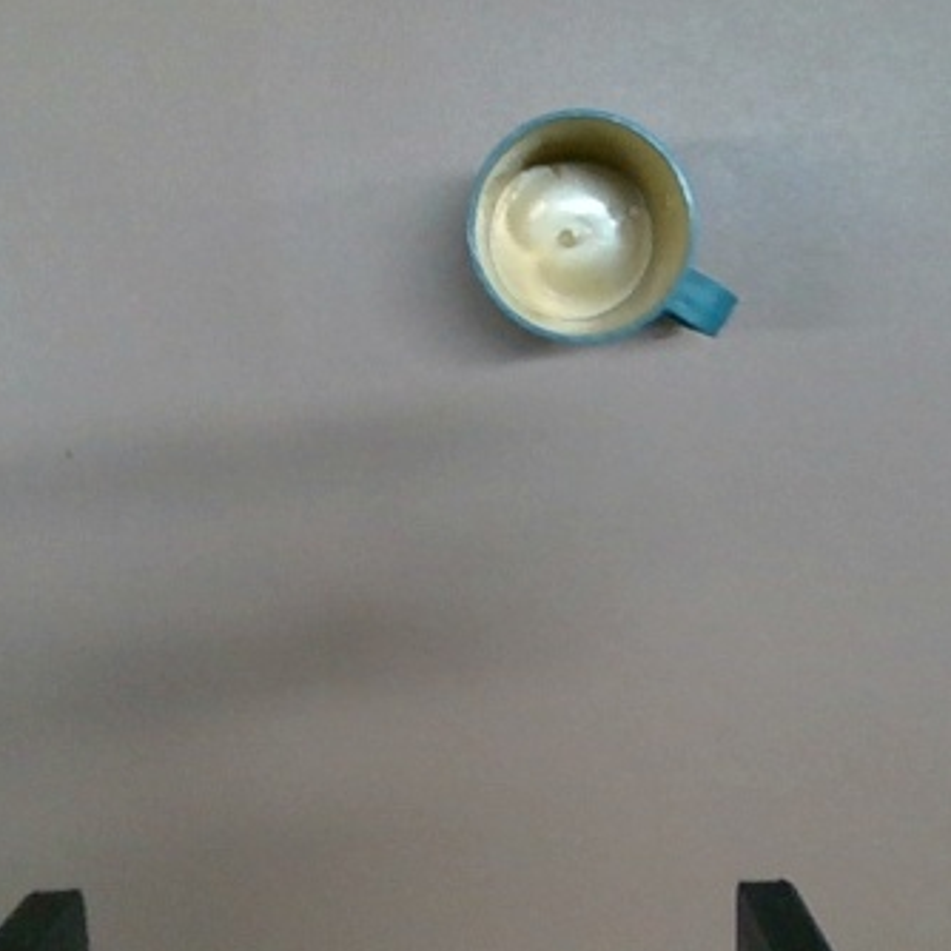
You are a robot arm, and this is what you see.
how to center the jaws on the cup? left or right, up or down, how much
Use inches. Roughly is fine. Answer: I'd say 2 inches right and 6 inches up.
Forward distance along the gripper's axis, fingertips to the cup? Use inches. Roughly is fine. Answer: About 14 inches, forward only.
